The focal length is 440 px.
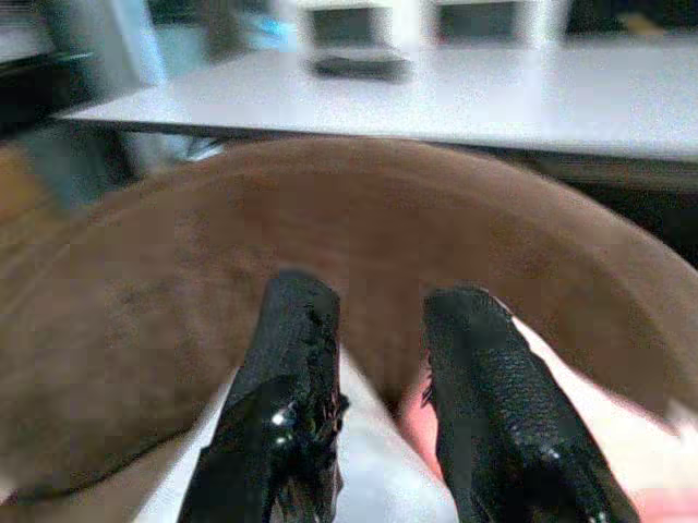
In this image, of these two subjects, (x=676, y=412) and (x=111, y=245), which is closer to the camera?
(x=676, y=412)

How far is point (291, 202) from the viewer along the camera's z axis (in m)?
0.53

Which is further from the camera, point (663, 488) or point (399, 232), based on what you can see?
point (399, 232)

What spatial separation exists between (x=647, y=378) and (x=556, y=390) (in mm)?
331

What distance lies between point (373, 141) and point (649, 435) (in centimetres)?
42.2

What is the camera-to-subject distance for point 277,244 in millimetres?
525

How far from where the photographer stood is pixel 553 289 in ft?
1.29

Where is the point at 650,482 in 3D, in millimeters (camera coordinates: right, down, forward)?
(152, 114, 226)

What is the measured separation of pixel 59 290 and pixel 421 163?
448mm

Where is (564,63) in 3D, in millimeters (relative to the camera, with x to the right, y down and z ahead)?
(421, -386, 870)

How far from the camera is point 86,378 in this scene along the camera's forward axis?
1.750ft

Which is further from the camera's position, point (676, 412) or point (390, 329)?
point (390, 329)

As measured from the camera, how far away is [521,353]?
68 mm

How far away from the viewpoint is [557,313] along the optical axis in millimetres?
387

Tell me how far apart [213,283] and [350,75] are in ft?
1.82

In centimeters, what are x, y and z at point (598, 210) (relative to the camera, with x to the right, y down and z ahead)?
(24.3, -4.7, 43.4)

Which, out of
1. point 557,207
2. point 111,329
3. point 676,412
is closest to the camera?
point 676,412

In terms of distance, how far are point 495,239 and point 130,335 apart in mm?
445

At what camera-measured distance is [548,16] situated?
1000mm

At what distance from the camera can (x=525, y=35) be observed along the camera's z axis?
102.4 centimetres

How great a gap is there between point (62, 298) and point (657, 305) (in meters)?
0.61

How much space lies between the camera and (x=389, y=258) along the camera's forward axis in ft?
1.56

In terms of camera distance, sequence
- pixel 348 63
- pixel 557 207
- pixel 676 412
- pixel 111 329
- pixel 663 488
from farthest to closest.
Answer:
pixel 348 63
pixel 111 329
pixel 557 207
pixel 676 412
pixel 663 488
